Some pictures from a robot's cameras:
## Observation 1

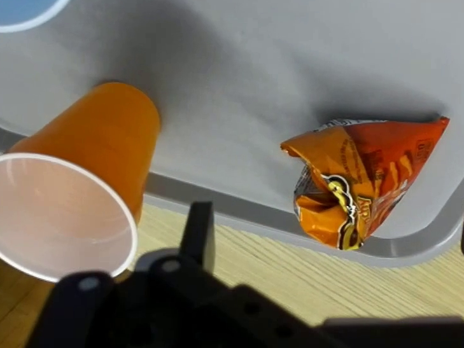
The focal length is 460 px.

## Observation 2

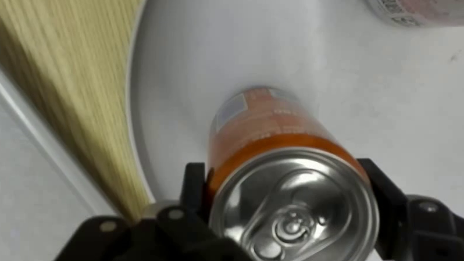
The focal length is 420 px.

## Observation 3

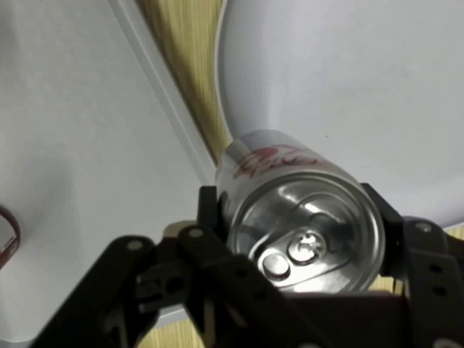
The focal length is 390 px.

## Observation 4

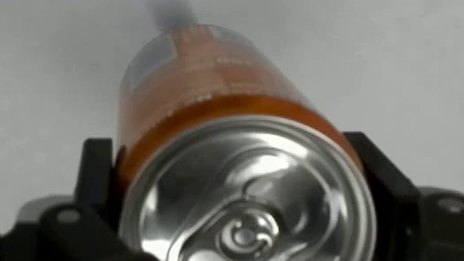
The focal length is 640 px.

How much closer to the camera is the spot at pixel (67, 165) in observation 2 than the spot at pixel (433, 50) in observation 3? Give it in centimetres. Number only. 4.7
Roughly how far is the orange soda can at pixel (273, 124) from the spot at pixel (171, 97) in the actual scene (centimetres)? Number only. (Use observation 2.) 8.6
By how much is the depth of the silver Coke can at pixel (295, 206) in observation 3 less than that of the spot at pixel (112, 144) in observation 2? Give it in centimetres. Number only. 9.8
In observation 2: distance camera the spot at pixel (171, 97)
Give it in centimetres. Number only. 22.6
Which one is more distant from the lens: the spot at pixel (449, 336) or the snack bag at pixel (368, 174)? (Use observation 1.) snack bag at pixel (368, 174)
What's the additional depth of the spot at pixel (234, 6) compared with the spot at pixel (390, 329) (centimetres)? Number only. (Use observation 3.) 16.2
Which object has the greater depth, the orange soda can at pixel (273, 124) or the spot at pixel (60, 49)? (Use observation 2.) spot at pixel (60, 49)
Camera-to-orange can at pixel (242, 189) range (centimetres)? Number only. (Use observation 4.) 14.3
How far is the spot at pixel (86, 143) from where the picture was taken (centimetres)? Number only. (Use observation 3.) 29.3
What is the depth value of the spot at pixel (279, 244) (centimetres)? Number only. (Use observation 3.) 14.0
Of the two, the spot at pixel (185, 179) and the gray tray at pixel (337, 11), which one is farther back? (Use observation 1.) spot at pixel (185, 179)
